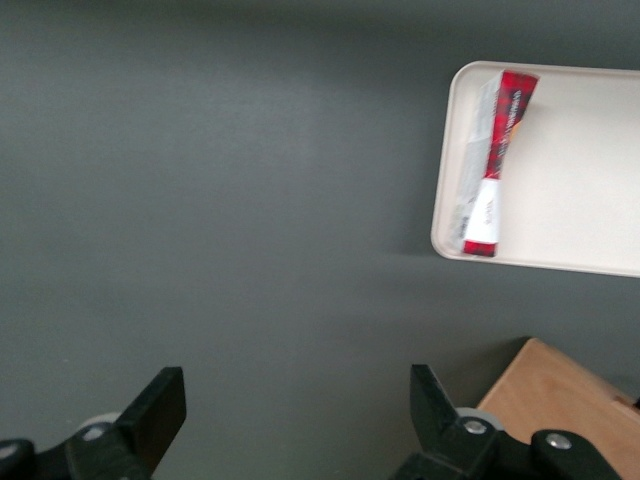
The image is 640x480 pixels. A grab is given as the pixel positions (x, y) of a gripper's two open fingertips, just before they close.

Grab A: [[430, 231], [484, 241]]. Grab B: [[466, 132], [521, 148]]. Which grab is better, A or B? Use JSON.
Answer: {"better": "B", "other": "finger_hits_object"}

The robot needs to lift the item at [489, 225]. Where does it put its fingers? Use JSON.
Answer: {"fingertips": [[457, 175], [515, 186]]}

